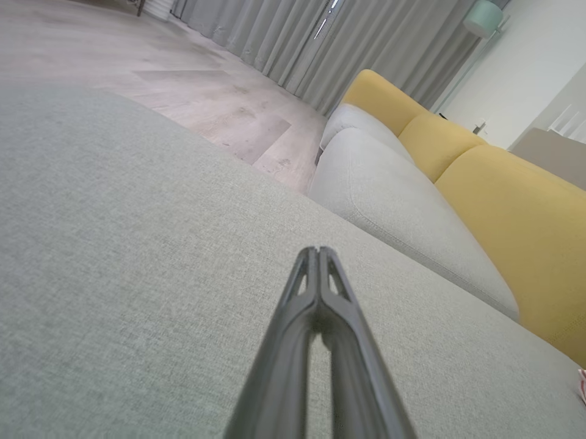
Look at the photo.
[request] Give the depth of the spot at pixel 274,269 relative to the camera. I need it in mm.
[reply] 250mm
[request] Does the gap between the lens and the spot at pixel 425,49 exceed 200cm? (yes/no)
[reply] yes
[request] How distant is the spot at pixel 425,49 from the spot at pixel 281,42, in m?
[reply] 1.539m
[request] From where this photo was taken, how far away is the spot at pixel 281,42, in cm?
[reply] 329.9cm
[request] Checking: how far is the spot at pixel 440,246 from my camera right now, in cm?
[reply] 67.5cm
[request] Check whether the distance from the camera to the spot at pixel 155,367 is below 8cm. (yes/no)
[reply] no
